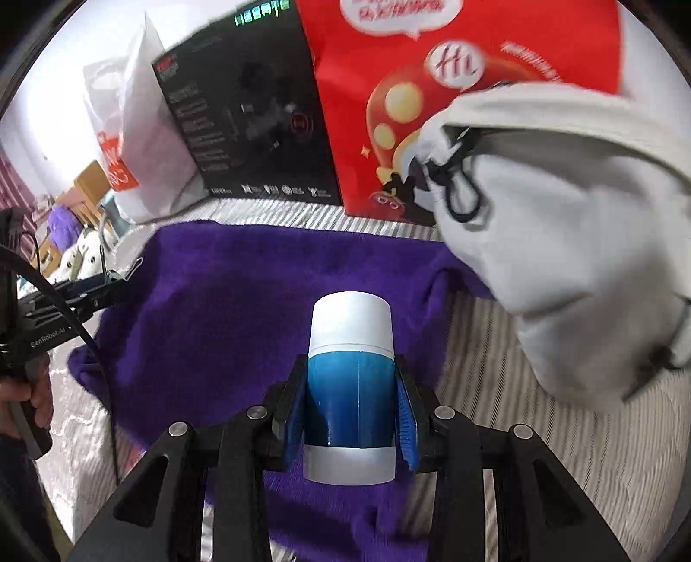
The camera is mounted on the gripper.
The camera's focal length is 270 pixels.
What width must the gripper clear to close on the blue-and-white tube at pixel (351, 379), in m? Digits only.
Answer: 0.035
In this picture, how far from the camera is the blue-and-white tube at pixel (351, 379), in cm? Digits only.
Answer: 9.5
